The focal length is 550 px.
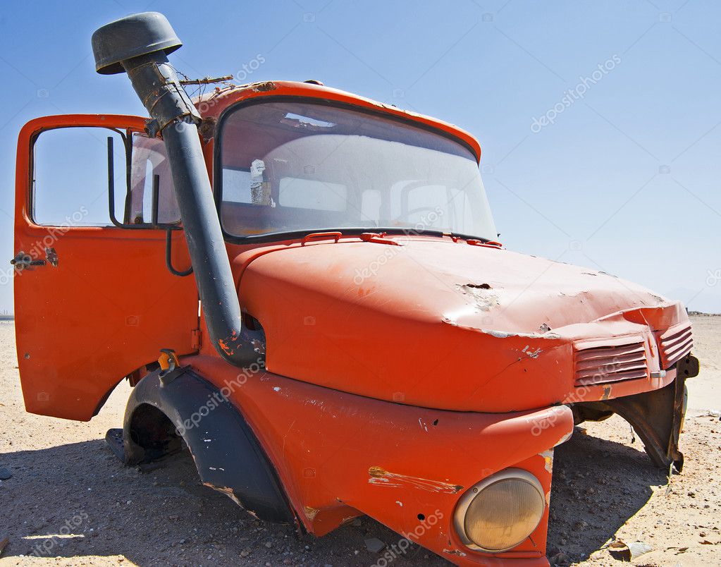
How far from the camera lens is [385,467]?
2057 millimetres

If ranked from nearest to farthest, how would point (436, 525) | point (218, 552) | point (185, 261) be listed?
point (436, 525)
point (218, 552)
point (185, 261)

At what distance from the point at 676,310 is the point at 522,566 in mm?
1677

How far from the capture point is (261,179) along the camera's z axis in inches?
115

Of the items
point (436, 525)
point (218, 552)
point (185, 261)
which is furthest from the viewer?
point (185, 261)

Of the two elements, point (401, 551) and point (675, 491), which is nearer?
point (401, 551)

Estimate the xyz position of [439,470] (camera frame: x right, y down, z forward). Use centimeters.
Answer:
(28, 66, 197)

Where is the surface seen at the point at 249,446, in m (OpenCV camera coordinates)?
(-0.49, 0.71, 2.43)

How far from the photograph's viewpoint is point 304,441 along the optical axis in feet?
7.45

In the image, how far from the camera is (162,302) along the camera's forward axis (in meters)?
3.17

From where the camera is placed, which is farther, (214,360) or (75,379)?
(75,379)

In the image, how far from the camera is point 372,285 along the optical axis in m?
2.27

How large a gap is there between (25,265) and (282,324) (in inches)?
76.5

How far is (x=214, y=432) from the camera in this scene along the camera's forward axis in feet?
8.20

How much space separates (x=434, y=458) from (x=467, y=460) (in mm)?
117

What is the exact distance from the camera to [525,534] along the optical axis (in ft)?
6.75

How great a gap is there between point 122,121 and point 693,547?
3685 millimetres

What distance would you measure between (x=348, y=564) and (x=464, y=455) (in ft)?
3.01

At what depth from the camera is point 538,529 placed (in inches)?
83.0

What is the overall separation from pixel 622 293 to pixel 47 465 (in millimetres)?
3821

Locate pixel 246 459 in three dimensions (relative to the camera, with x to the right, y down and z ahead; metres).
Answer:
(-0.49, 0.76, 2.40)

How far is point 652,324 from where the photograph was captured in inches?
105

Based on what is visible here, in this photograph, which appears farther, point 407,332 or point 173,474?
point 173,474
